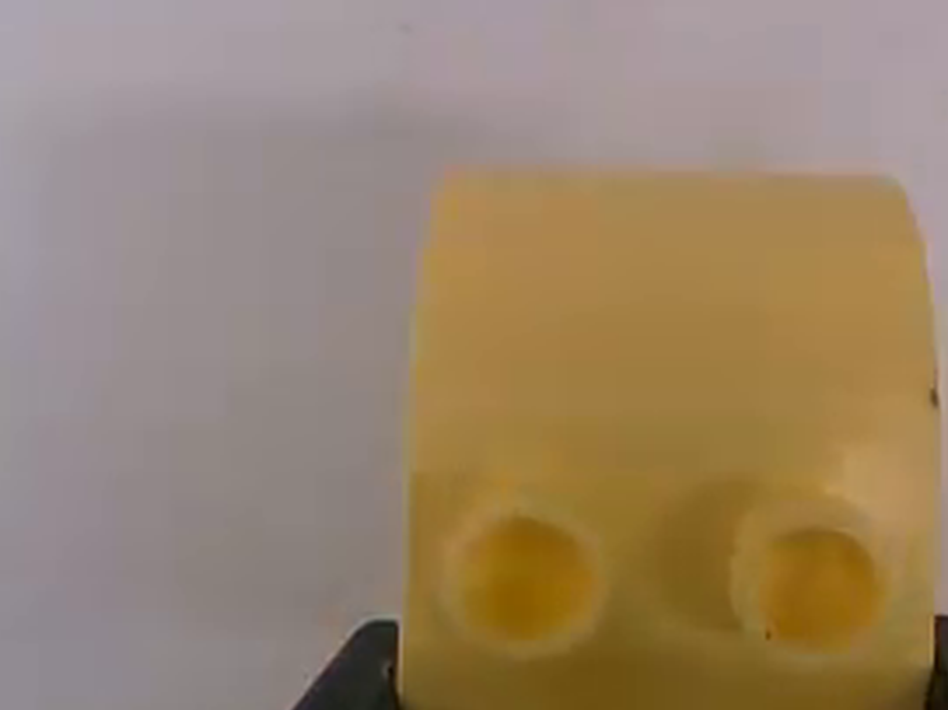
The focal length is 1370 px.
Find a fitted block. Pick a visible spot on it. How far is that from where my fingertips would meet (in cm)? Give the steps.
Where the fingertips would meet: at (635, 701), depth ≈ 9.5 cm
Fitted block: at (673, 435), depth ≈ 8.0 cm
Forward = object depth - fingertip depth = 8.0 - 9.5 = -1.5 cm
Right of the fingertips ≈ 0.2 cm
Down from the fingertips ≈ -2.1 cm
Straight-line distance = √(forward² + right² + down²) = √((-1.5)² + 0.2² + (-2.1)²) = 2.6 cm
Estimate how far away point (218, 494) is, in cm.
12.8
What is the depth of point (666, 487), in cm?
8.0
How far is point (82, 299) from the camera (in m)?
0.129
